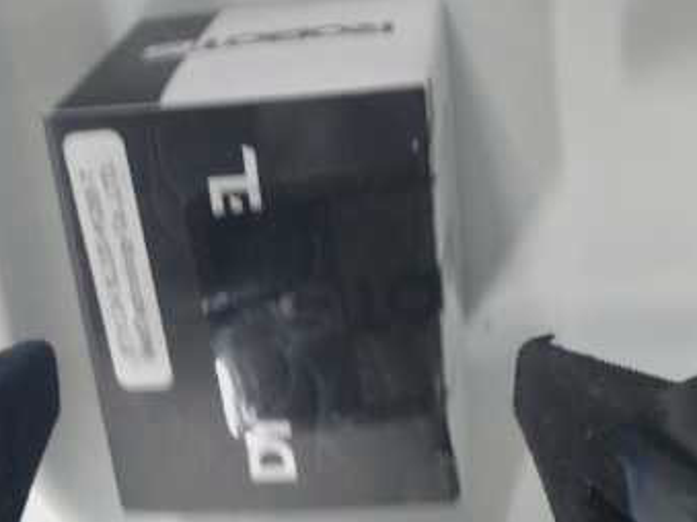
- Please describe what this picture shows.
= The picture shows a black and white box with a white label and partly visible white lettering, resting on a pale surface between two dark gripper fingers.
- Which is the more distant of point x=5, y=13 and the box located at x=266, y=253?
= point x=5, y=13
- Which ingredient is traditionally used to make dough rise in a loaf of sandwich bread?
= Yeast
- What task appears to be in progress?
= The gripper appears to be positioned to grasp the box.
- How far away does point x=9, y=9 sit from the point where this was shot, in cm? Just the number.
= 19.1
